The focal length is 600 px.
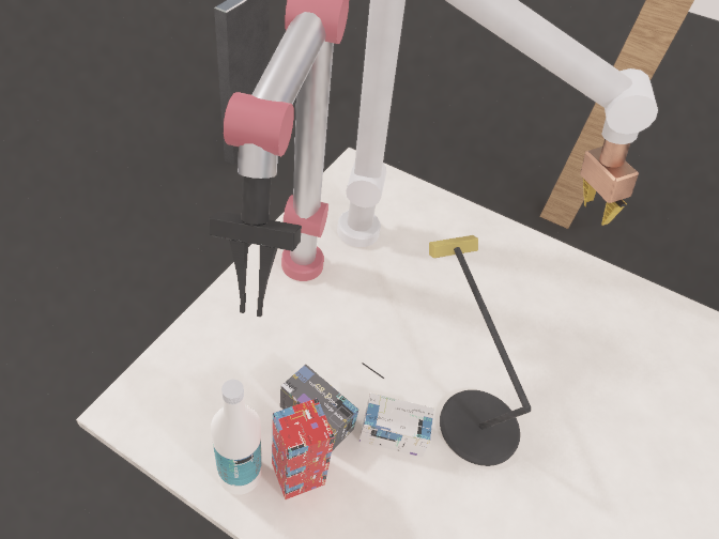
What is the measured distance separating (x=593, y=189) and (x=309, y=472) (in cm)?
81.3

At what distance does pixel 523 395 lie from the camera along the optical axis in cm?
97.6

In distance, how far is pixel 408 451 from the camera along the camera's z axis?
1095mm

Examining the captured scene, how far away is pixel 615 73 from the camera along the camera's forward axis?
3.430 feet

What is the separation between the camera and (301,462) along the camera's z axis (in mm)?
917

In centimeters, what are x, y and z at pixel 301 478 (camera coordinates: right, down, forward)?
(-9.6, 34.2, 97.0)

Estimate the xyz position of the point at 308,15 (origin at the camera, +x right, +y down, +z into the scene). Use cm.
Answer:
(-7.4, -36.6, 85.7)

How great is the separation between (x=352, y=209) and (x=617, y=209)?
54.4 cm

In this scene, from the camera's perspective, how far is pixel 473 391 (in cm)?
118.3

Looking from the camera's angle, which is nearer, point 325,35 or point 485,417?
point 325,35

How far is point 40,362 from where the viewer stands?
6.719 ft

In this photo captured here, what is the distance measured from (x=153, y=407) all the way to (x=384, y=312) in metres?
0.515

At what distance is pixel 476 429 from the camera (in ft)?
3.713

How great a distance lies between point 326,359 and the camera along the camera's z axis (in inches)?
47.59

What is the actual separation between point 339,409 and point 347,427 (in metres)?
0.040

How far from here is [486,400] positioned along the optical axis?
117.4 cm

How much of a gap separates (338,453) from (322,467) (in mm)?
112

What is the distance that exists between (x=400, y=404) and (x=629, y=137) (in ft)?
2.077

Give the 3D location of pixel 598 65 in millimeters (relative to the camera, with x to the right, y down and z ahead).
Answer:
(399, -341, 1033)
